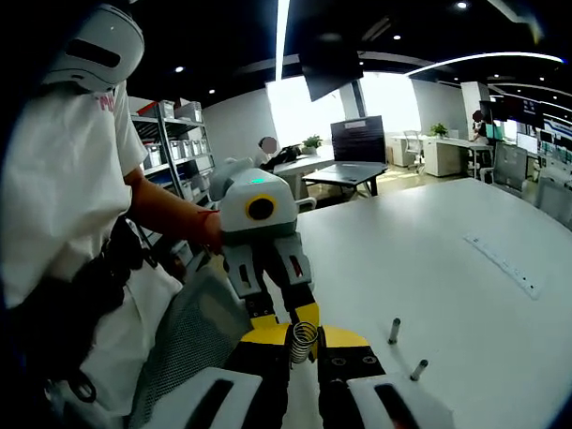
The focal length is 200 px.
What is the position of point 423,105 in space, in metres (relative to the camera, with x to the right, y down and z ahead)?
(3.370, -2.887, 3.582)

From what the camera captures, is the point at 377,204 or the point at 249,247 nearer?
the point at 249,247

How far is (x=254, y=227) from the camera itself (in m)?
0.184

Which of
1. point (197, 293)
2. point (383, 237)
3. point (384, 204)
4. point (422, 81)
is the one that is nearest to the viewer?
point (197, 293)

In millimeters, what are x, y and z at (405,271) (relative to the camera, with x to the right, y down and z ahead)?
(267, 124, 374)

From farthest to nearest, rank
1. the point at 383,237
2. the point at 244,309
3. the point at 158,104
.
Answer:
1. the point at 158,104
2. the point at 383,237
3. the point at 244,309

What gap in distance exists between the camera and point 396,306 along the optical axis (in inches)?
11.80

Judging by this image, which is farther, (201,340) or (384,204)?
(384,204)

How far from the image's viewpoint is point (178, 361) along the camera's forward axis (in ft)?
0.647

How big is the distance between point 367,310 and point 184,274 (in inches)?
71.31

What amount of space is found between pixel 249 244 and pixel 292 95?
4375 millimetres

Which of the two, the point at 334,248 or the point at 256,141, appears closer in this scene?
the point at 334,248

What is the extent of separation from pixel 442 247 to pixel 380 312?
271 millimetres

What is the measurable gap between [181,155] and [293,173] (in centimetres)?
132.3

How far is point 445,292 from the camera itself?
276 millimetres

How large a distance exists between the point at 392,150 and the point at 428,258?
4.671 meters

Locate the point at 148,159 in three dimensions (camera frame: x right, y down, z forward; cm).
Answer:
(-120.1, -50.1, 138.8)

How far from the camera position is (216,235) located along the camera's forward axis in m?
0.246

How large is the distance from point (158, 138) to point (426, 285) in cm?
257.5

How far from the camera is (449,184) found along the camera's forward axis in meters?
0.759

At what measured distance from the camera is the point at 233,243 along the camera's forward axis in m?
0.196

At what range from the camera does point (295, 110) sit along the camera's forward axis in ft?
12.578

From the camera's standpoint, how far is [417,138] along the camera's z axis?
339.5 cm
